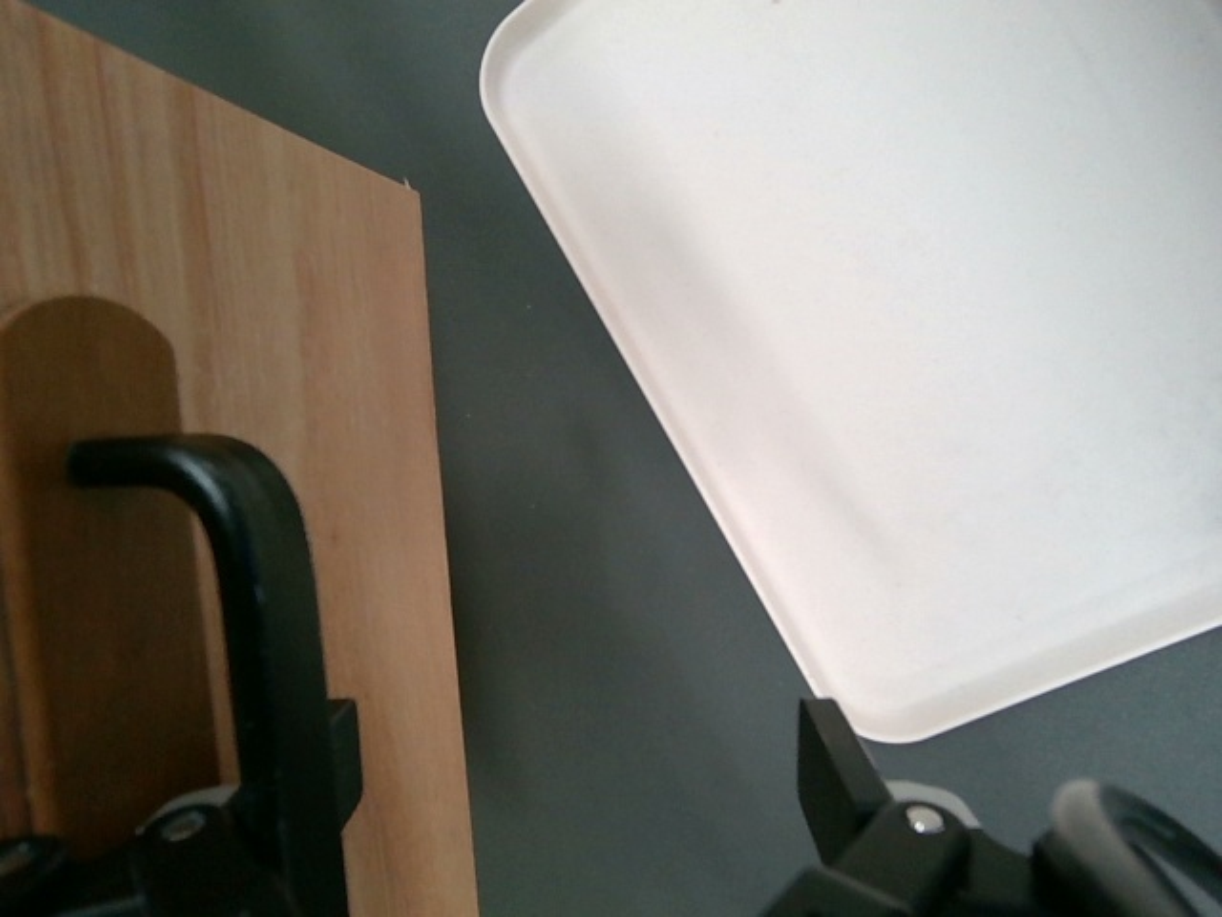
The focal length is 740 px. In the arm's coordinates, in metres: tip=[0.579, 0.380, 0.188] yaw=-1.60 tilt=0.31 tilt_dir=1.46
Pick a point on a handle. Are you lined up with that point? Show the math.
Handle: pixel (258, 574)
Going straight down, the gripper lands at: (735, 527)
Gap right in the image ≈ -0.021 m
Gap up in the image ≈ 0.043 m (measured in the arm's xy plane; from this camera angle, the point appears below the landing spot)
Image right, in the arm's axes = (cos(yaw), sin(yaw)) = (cos(-1.60), sin(-1.60)) = (-0.029, -1.000)
Image up, in the arm's axes = (-sin(yaw), cos(yaw)) = (1.000, -0.029)
Move = gap right * image right + gap up * image up = -0.021 * (-0.029, -1.000) + 0.043 * (1.000, -0.029) = (0.044, 0.020) m
New position = tip + move = (0.579, 0.380) + (0.044, 0.020) = (0.623, 0.400) m
Distance to move = sqrt(0.044^2 + 0.020^2) = 0.048 m
Lined up (within 0.02 m)? 0.048 >= 0.02, so no
